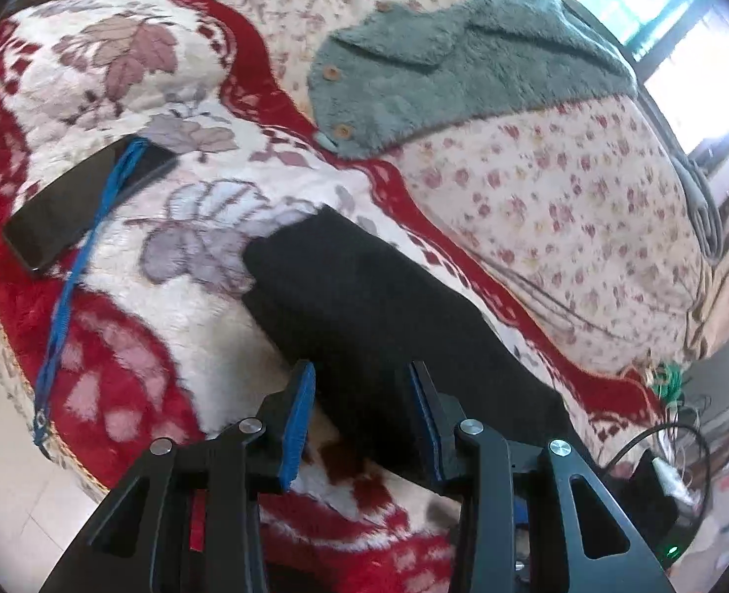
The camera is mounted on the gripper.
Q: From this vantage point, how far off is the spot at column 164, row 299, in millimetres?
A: 148 millimetres
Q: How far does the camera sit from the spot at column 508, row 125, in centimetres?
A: 43.8 centimetres
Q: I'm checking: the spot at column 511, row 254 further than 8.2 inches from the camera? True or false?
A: true
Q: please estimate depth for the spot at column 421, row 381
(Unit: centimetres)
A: 10.4 centimetres
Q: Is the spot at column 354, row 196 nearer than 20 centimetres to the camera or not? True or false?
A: false
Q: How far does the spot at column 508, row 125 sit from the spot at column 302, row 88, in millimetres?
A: 369 millimetres
